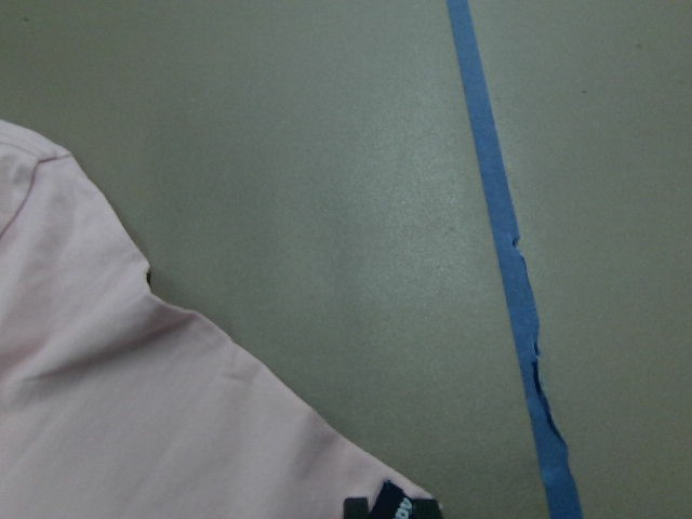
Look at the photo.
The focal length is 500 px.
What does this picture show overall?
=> A pale piece of fabric, possibly a garment, lies on a plain grey-green surface beside a long strip of tape, with dark gripper tips at the bottom edge.
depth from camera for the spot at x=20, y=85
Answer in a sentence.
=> Seen from the camera, the spot at x=20, y=85 lies at a depth of 23.8 cm.
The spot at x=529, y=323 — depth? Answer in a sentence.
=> Looking through the camera, the spot at x=529, y=323 is about 17.9 cm away.
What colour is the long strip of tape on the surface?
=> The strip of tape is blue.
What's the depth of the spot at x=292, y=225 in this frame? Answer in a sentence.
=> The distance between the camera and the spot at x=292, y=225 comes out to 20.0 cm.
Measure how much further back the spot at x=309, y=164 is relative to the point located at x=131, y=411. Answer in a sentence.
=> The depth of the spot at x=309, y=164 exceeds that of the point located at x=131, y=411 by 3.6 cm.
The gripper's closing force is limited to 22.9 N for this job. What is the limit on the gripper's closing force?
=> The closing force is limited to 22.9 N.
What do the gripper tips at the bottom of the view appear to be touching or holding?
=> The edge of the pale pink fabric
